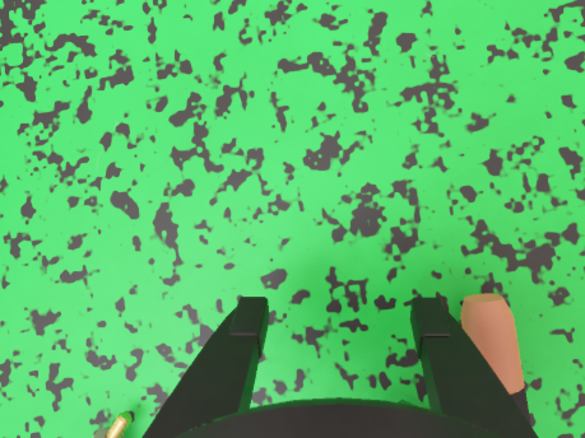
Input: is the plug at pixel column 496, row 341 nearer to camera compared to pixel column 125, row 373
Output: yes
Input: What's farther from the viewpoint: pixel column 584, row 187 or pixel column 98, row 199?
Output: pixel column 98, row 199
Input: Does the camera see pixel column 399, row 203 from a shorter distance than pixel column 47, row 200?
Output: yes
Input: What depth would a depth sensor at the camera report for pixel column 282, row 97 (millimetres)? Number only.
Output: 166
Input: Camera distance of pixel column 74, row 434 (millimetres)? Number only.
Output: 183
